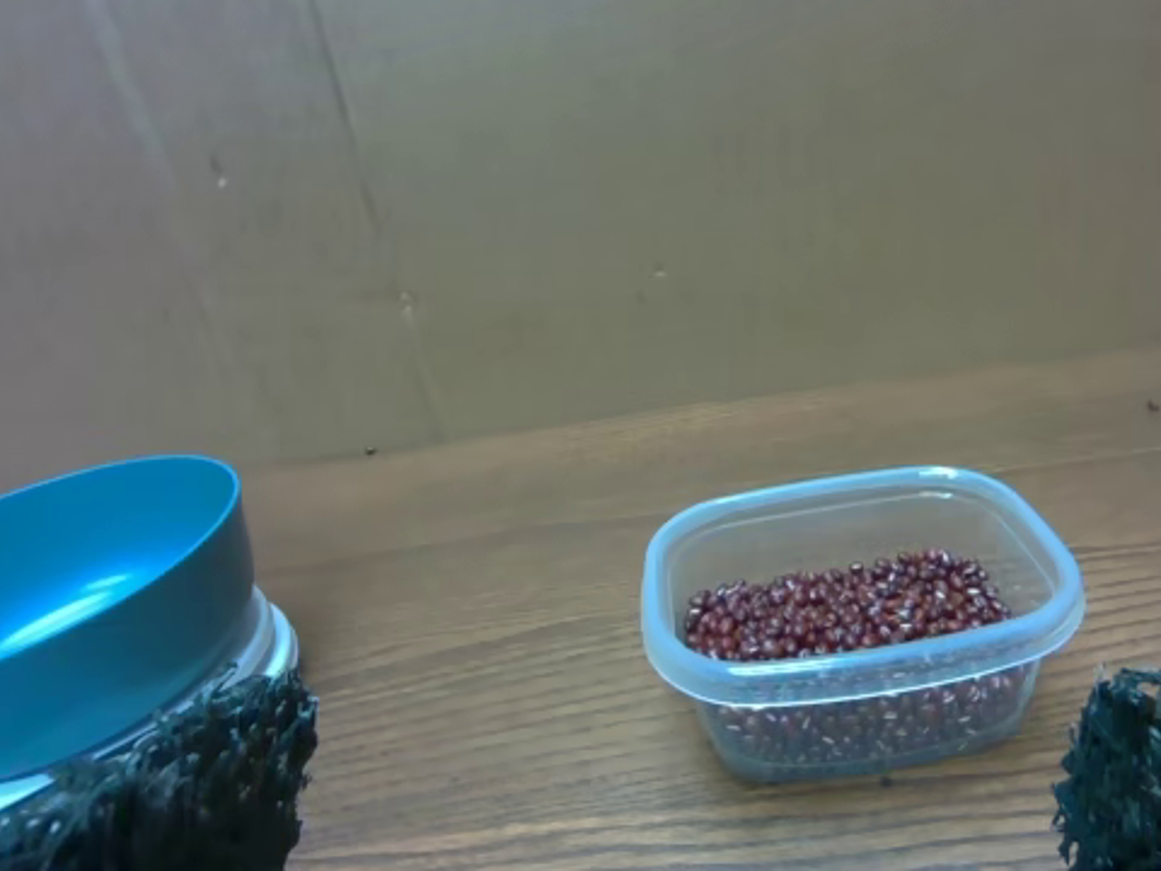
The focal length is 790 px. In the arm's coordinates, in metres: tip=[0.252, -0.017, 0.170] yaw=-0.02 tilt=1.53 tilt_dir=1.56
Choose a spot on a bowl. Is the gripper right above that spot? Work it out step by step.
Bowl: at (90, 569)
Going straight down, the gripper lands: below the image
Error right in the image ≈ -0.331 m
Error up in the image ≈ 0.252 m
Image right, in the arm's axes = (cos(yaw), sin(yaw)) = (cos(-0.02), sin(-0.02)) = (1.000, -0.020)
Image up, in the arm's axes = (-sin(yaw), cos(yaw)) = (0.020, 1.000)
Move = error right * image right + error up * image up = -0.331 * (1.000, -0.020) + 0.252 * (0.020, 1.000) = (-0.326, 0.259) m
Target = tip + move = (0.252, -0.017) + (-0.326, 0.259) = (-0.074, 0.242) m
Distance to move = sqrt((-0.326)^2 + 0.259^2) = 0.416 m
Lined up (within 0.02 m)? 0.416 >= 0.02, so no
